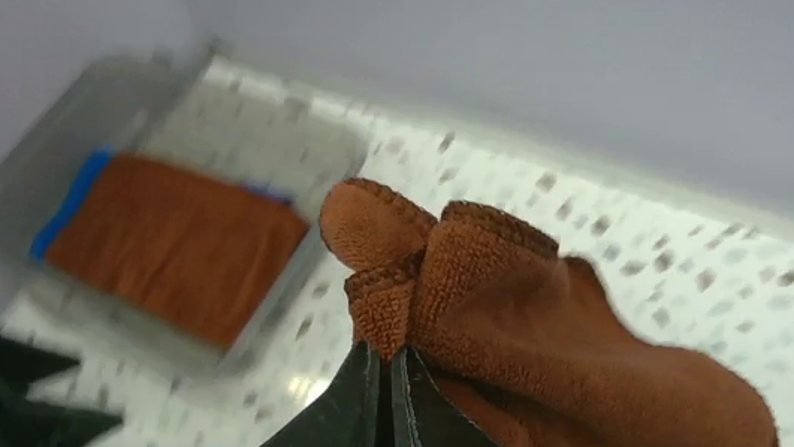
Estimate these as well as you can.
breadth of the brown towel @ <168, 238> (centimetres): 16.9
